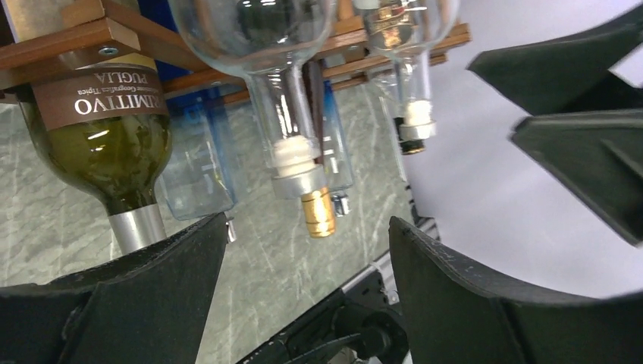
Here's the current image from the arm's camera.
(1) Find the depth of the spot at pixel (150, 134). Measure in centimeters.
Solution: about 19.5 cm
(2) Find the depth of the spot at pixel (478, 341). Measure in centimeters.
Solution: about 6.5 cm
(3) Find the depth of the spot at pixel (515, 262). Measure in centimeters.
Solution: about 57.8 cm
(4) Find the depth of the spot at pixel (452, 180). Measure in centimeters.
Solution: about 61.2 cm
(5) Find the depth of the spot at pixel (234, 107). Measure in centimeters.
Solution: about 41.4 cm
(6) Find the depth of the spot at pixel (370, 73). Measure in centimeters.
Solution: about 39.4 cm
